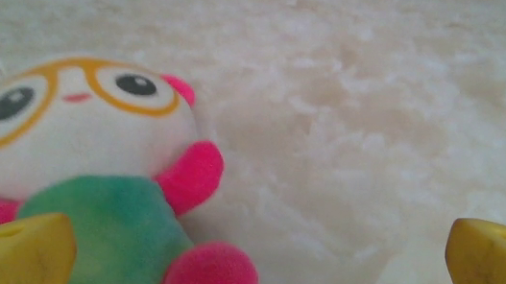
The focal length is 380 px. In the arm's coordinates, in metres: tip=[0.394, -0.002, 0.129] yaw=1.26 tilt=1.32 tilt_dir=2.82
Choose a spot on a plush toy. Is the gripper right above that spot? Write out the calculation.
Plush toy: pixel (81, 153)
Going straight down, the gripper lands: below the picture
Gap right in the picture ≈ -0.082 m
Gap up in the picture ≈ 0.066 m
Picture right, in the arm's axes = (cos(yaw), sin(yaw)) = (cos(1.26), sin(1.26)) = (0.306, 0.952)
Picture up, in the arm's axes = (-sin(yaw), cos(yaw)) = (-0.952, 0.306)
Move = gap right × picture right + gap up × picture up = -0.082 × (0.306, 0.952) + 0.066 × (-0.952, 0.306) = (-0.088, -0.058) m
Goal = tip + move = (0.394, -0.002) + (-0.088, -0.058) = (0.306, -0.060) m
Distance to move = √((-0.088)² + (-0.058)²) = 0.105 m
Lined up (within 0.02 m)? 0.105 ≥ 0.02, so no
